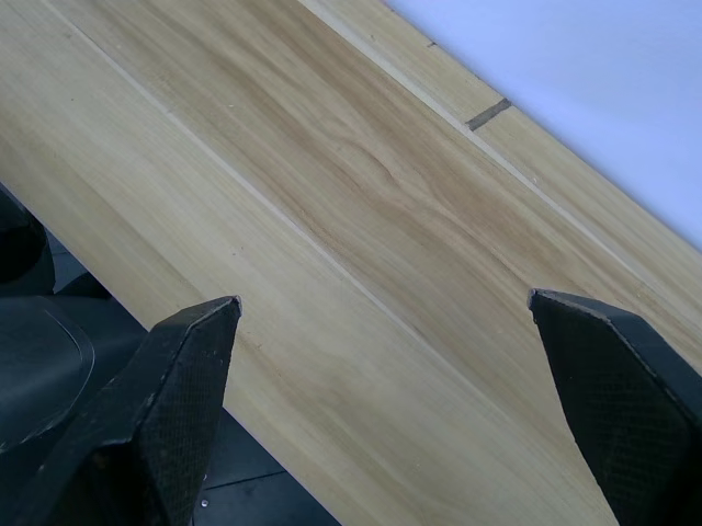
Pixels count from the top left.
Report the depth value at pixel (494, 129). Give it in cm.
31.7
When you look at this photo, can you tell me which of the two, pixel (263, 229) or pixel (596, 350), is positioned farther away from the camera that took it?
pixel (263, 229)
I'd like the distance from the camera to pixel (466, 328). Give it in cm.
26.5
Compare the depth of pixel (681, 388) and pixel (501, 305); which is closer to the camera?
pixel (681, 388)
How far into the scene is pixel (197, 20), counting from the camera? Give it in cm.
30.4
